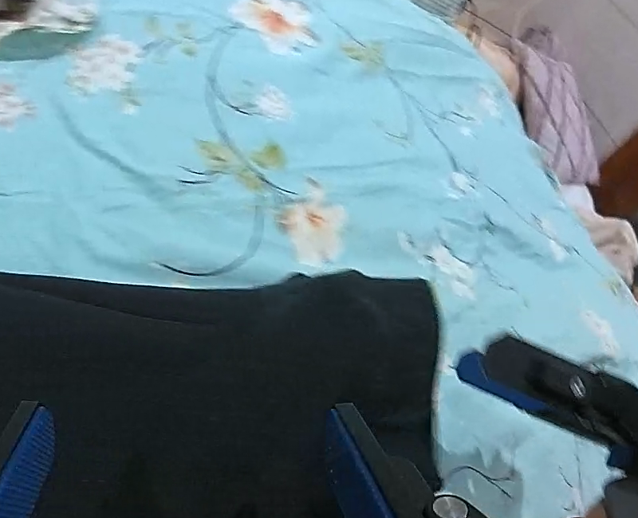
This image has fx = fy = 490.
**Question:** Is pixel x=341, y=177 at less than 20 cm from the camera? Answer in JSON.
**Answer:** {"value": false}

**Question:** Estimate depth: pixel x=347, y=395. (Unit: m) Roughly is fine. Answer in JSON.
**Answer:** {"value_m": 0.19}

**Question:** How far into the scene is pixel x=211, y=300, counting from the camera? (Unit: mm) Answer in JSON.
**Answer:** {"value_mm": 196}

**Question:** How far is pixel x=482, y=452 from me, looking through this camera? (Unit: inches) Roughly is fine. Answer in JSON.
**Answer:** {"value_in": 13}

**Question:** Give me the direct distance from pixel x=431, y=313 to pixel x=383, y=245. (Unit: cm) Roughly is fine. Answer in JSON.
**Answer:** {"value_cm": 17}

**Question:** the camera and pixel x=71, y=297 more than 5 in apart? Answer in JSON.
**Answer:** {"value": true}

